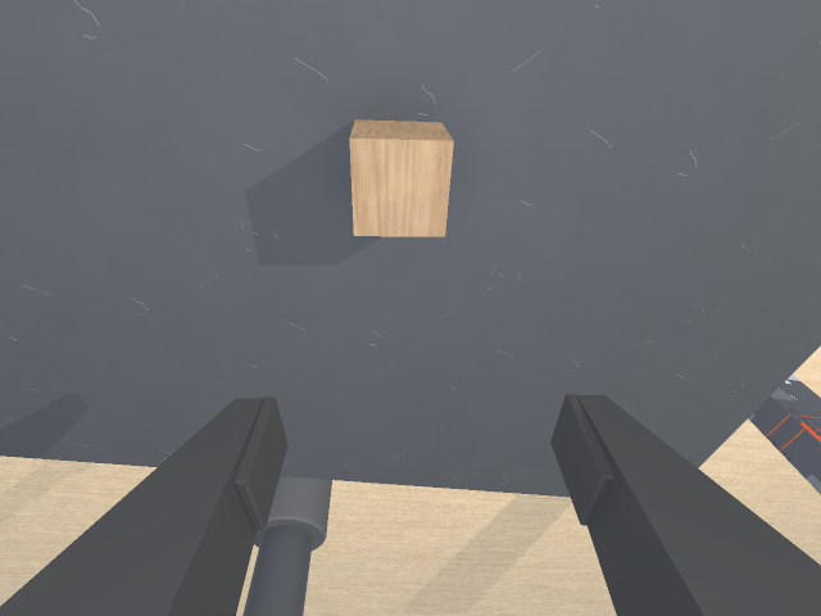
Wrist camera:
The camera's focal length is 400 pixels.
the point at column 187, row 3 lateral side vs the fingertips: left
the cube lateral offset from jaws (millimetres; use signs: + is left): 5
fingers to the cube forward along the approach axis (millimetres): 153
sideways move to the point at column 203, row 19 (millimetres; positive means left): 110
measured fingertip distance to the point at column 689, row 340 (millimetres): 370
sensor-to-point at column 203, row 19 distance (millimetres): 216
